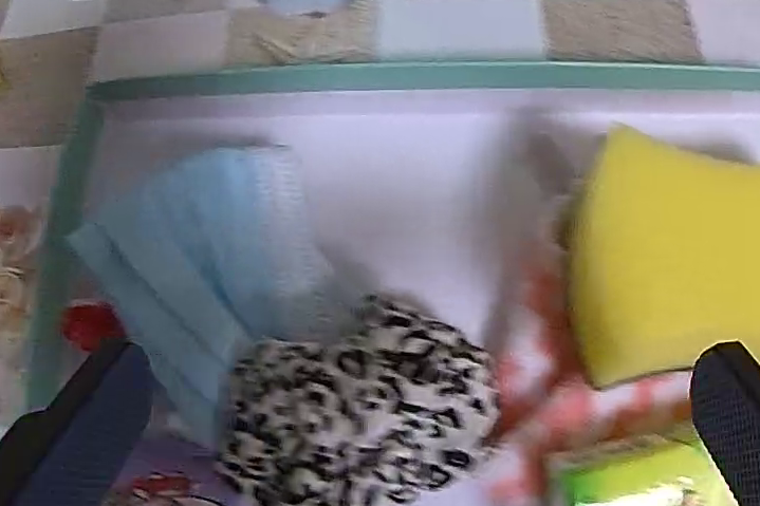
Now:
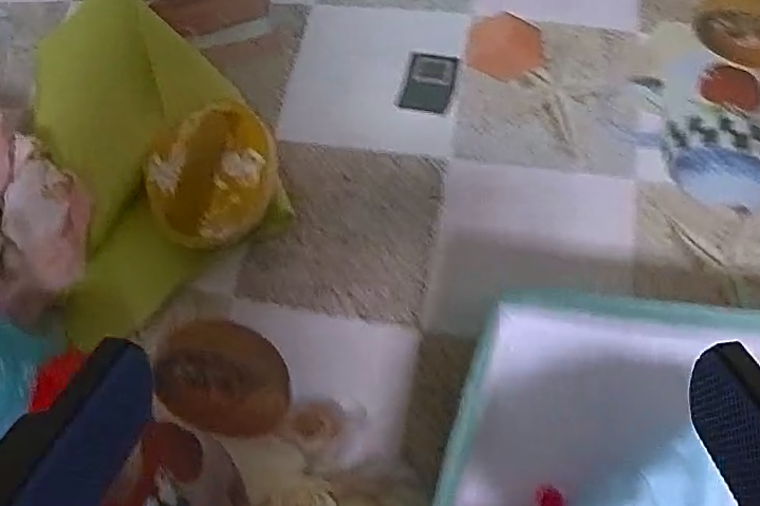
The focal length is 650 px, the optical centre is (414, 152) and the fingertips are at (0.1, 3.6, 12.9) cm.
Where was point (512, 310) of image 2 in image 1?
[103, 101]
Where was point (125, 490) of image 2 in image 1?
out of view
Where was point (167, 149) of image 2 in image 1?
out of view
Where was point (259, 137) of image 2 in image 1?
out of view
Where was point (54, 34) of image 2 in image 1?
out of view
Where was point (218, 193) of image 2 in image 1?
out of view
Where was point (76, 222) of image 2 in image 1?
out of view
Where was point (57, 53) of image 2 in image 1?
out of view
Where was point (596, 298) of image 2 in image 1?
[157, 81]
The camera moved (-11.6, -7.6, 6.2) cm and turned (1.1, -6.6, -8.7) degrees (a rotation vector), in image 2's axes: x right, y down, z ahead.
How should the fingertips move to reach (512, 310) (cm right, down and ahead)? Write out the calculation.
In image 1: (103, 101)
Lens distortion: too large to triangulate
Estimated depth ≈ 18.0 cm
Right of the camera ≈ 2.8 cm
Down from the camera ≈ 4.5 cm
From the fingertips = (right, down, depth) − fingertips = (2.8, 4.5, 18.0) − (0.1, 3.6, 12.9) = (2.7, 0.9, 5.1) cm
Between the fingers? no
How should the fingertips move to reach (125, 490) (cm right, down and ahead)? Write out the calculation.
In image 1: out of view, so can't triangulate
Estimated depth ≈ 17.4 cm
Right of the camera ≈ -9.3 cm
Down from the camera ≈ 10.9 cm
From the fingertips = (right, down, depth) − fingertips = (-9.3, 10.9, 17.4) − (0.1, 3.6, 12.9) = (-9.4, 7.3, 4.5) cm
Between the fingers? no
